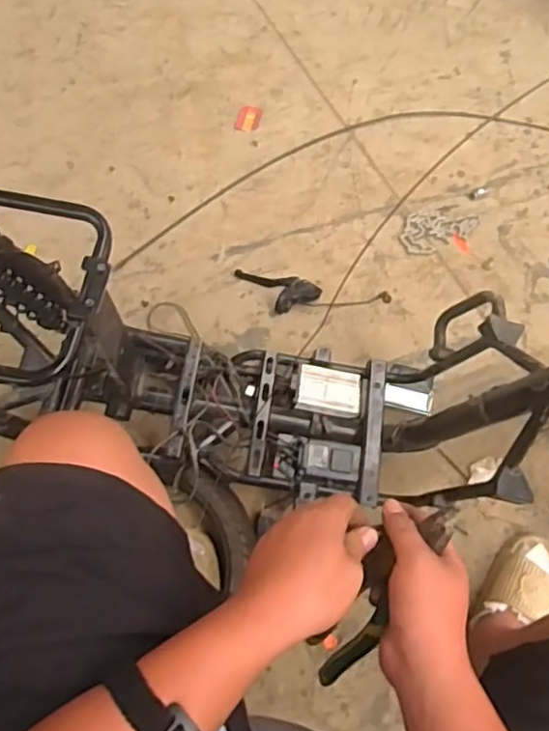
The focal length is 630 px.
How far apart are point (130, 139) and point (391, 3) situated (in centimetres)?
77.6

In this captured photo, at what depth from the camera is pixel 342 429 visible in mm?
1024

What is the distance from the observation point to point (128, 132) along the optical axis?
1352 millimetres

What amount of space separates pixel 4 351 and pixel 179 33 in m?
0.901

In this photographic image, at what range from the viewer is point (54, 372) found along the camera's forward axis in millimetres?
654

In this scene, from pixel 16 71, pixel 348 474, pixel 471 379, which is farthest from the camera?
pixel 16 71

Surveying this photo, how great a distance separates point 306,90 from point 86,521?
120.5cm

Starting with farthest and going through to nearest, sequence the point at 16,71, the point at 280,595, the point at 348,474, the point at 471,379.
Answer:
1. the point at 16,71
2. the point at 471,379
3. the point at 348,474
4. the point at 280,595

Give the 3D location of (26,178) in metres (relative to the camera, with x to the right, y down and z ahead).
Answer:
(-0.507, -0.387, 1.261)

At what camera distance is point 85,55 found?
1442mm

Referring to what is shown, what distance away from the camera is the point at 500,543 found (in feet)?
3.406

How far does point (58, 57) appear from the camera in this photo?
1424mm

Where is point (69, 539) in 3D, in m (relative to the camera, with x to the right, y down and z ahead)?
(-0.146, 0.120, 0.470)

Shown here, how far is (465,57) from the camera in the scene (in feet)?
4.742

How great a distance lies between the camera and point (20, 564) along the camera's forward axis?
0.463 m

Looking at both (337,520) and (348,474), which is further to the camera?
(348,474)

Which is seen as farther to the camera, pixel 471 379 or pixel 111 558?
pixel 471 379

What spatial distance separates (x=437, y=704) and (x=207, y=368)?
0.646 metres

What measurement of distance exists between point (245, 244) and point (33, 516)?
33.15 inches

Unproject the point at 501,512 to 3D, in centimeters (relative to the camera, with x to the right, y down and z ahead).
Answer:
(36.3, 22.8, 105.2)

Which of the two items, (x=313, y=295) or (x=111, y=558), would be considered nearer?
(x=111, y=558)

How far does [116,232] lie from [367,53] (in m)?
0.756

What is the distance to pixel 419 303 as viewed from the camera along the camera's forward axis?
1.205 meters
